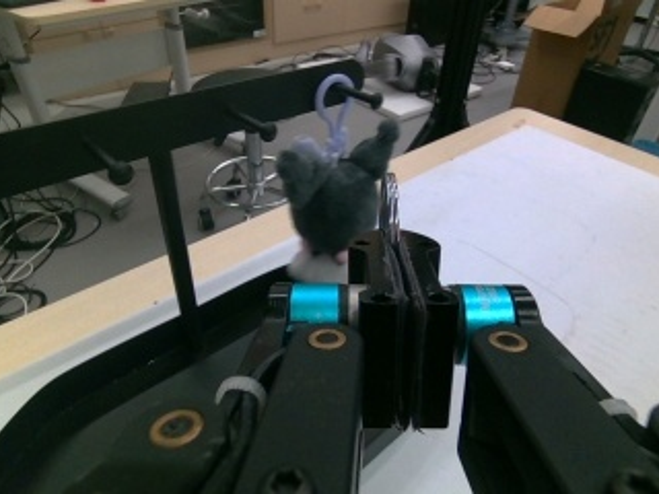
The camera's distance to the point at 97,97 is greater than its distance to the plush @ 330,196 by 2.02 metres.
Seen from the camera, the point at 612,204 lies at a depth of 0.51 metres.
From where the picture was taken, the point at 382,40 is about 2.43 metres away.
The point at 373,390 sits 0.08 metres from the camera.
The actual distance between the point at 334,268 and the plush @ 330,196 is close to 0.05 metres.
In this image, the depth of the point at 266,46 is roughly 2.78 metres.
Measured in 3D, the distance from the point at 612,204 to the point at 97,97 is 2.44 metres.
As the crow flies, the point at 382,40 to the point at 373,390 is 2.64 metres.
